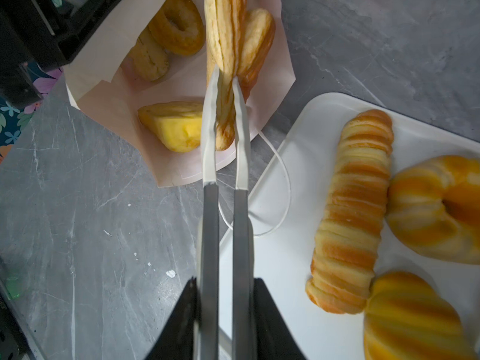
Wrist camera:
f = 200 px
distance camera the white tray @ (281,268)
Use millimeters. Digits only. 226
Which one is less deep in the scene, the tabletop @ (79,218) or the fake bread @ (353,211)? fake bread
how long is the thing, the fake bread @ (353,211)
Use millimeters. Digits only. 199
